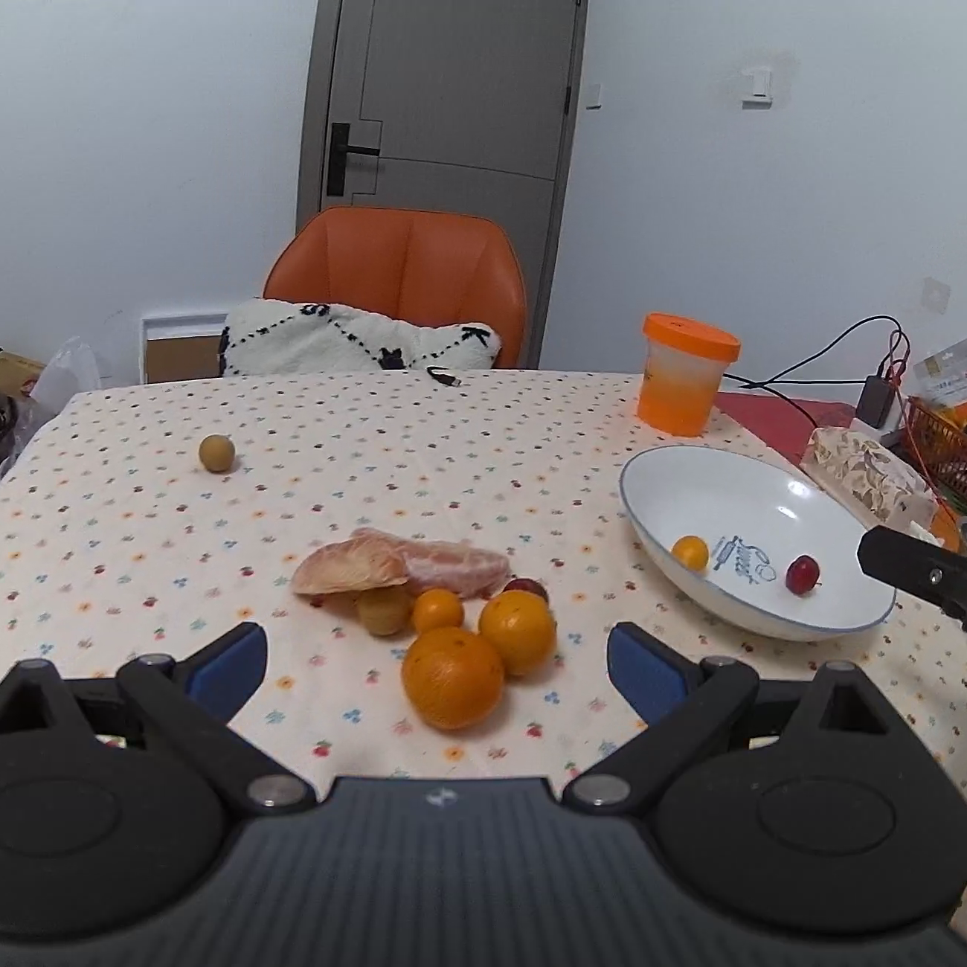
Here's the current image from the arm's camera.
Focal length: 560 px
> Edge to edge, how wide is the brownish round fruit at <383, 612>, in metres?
0.024 metres
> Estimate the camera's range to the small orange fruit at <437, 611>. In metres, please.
0.251 metres
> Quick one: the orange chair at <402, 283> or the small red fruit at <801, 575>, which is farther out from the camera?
the orange chair
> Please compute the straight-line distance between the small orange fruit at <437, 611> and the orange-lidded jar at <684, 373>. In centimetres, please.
37.7 centimetres
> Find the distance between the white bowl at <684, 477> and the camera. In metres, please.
0.387 metres
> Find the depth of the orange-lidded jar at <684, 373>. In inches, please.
19.3 inches
